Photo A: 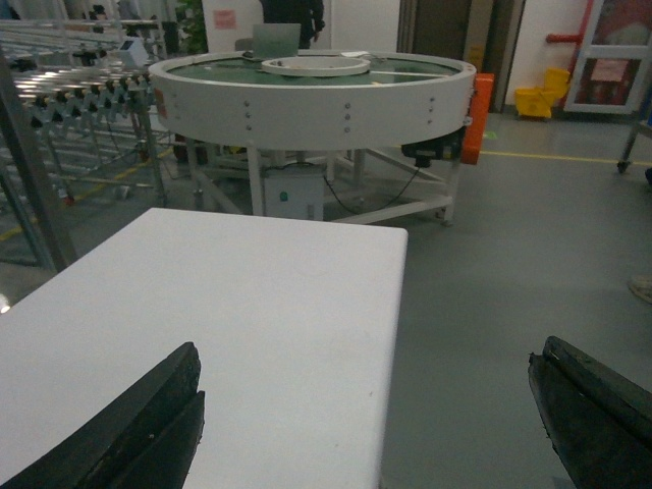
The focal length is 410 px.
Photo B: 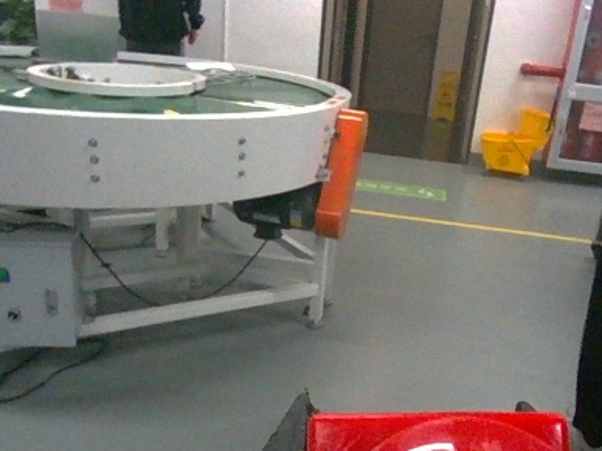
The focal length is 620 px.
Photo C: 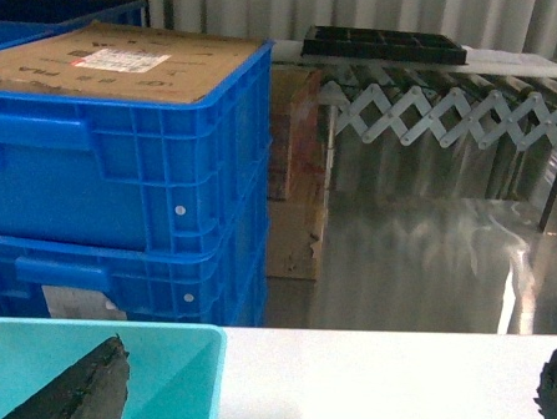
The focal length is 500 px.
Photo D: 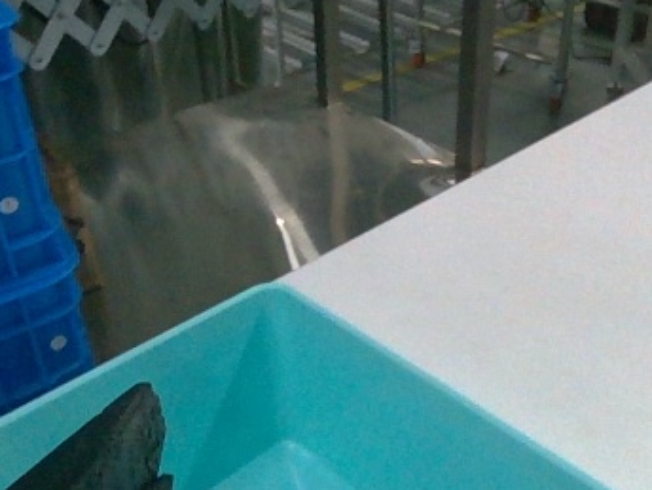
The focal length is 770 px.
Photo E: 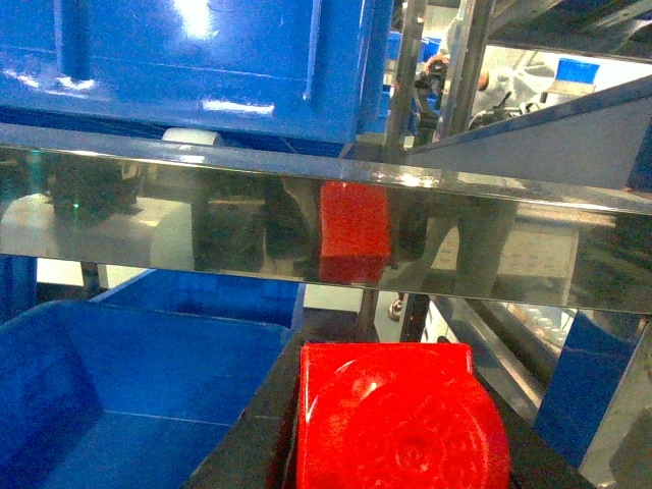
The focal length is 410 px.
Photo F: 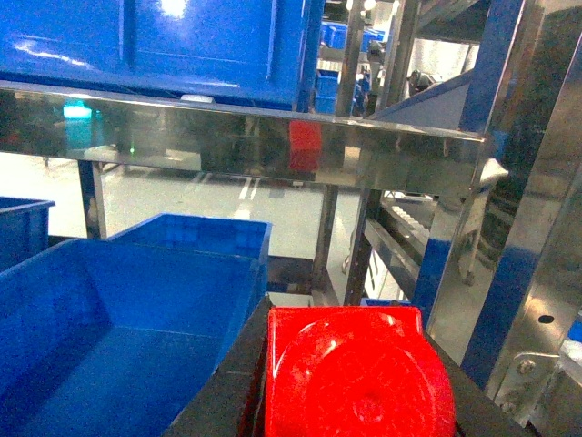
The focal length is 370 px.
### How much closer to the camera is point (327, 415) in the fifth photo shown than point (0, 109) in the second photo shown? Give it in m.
1.474 m

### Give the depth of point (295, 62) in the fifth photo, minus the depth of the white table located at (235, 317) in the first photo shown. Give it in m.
-0.342 m

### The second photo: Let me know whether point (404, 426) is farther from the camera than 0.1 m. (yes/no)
no

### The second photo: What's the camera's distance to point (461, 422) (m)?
0.068 m

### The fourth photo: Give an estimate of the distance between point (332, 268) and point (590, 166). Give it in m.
0.292 m

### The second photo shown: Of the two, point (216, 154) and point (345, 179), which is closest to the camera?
point (216, 154)

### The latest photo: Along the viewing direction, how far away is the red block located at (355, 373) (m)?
0.062 m

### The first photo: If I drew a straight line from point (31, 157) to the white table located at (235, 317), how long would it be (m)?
0.728 m

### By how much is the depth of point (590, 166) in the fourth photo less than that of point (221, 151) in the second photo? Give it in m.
0.999 m

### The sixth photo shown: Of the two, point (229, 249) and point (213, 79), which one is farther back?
point (229, 249)

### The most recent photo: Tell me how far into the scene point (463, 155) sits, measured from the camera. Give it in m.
0.222 m

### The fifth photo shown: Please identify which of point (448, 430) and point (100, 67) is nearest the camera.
point (448, 430)

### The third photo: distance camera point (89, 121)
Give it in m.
0.464 m

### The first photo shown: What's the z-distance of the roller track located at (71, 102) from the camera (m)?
1.759 m

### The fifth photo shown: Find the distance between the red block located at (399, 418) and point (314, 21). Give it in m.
0.158 m

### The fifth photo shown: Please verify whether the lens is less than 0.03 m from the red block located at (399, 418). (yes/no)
no

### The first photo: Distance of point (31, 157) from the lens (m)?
0.897 m

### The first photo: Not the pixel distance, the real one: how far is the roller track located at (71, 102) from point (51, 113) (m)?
0.127 m

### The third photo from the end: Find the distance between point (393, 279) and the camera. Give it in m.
0.575 m

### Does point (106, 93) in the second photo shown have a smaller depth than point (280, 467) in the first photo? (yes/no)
no

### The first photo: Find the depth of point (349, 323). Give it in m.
0.498 m

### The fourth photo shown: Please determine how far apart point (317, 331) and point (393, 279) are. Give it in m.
0.212 m

